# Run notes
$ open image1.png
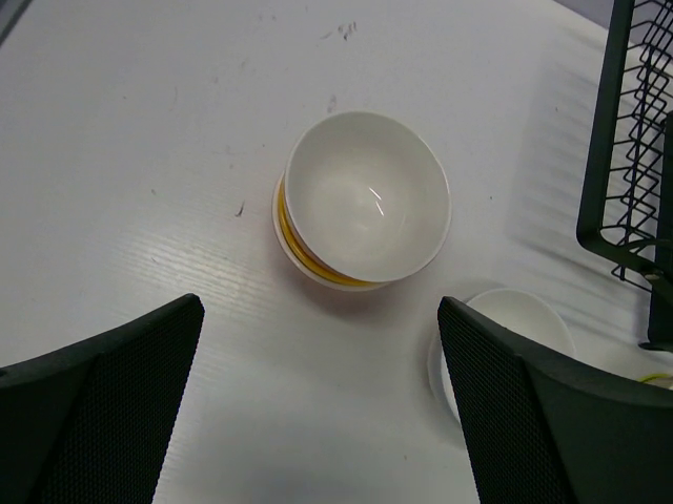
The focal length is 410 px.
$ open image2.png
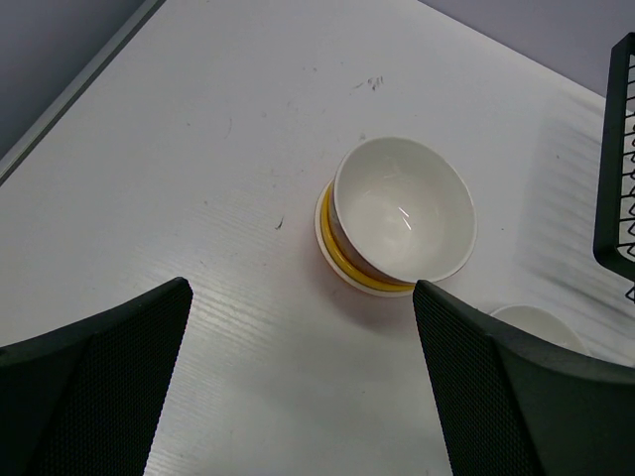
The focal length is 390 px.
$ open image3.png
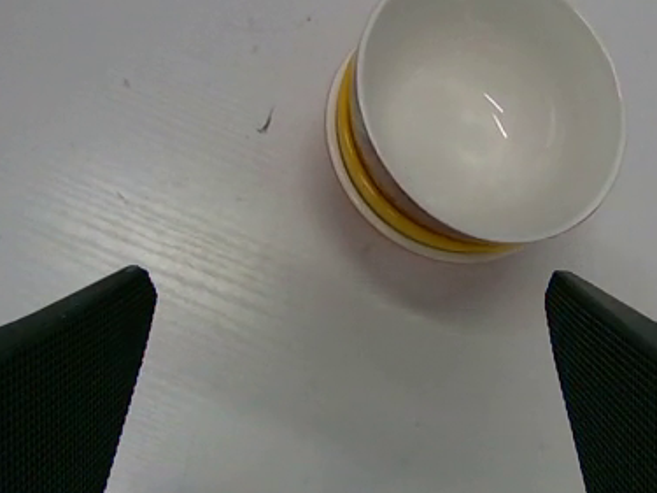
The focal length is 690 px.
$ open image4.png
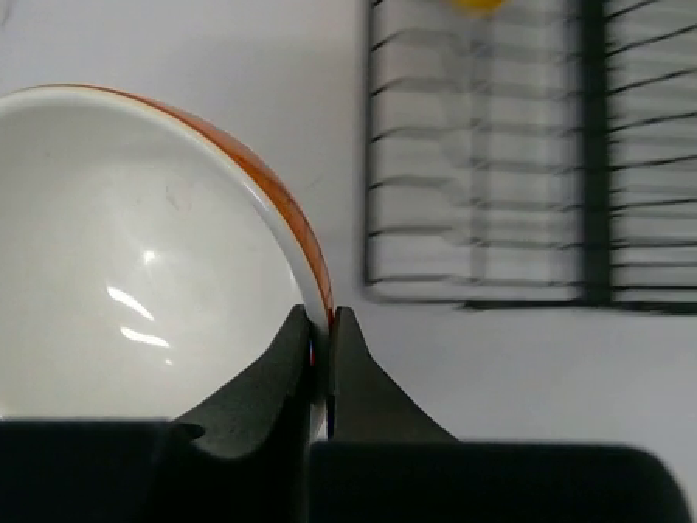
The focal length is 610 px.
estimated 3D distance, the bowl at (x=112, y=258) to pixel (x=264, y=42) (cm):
24.6
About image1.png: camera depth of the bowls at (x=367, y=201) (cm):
31.2
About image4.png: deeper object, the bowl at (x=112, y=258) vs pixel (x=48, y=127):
bowl at (x=112, y=258)
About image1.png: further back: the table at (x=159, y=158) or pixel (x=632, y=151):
pixel (x=632, y=151)
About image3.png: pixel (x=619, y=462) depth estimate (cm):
10.4
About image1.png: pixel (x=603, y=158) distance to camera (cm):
28.2
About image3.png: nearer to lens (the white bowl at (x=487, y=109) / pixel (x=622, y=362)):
pixel (x=622, y=362)
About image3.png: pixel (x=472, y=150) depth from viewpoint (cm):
30.9
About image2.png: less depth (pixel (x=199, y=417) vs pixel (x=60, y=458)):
pixel (x=60, y=458)
